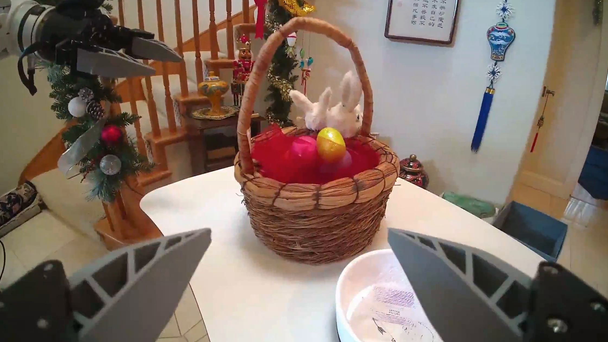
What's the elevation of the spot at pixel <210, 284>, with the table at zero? roughly 0.000 m
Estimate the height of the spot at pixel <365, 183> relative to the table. roughly 0.123 m
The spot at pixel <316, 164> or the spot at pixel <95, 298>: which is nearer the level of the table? the spot at pixel <316, 164>
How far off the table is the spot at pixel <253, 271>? roughly 0.000 m
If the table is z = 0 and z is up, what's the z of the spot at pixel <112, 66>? roughly 0.243 m
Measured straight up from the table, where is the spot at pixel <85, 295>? roughly 0.202 m
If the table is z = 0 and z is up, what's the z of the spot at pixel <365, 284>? roughly 0.017 m
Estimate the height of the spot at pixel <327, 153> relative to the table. roughly 0.142 m
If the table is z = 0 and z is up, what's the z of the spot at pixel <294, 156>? roughly 0.132 m
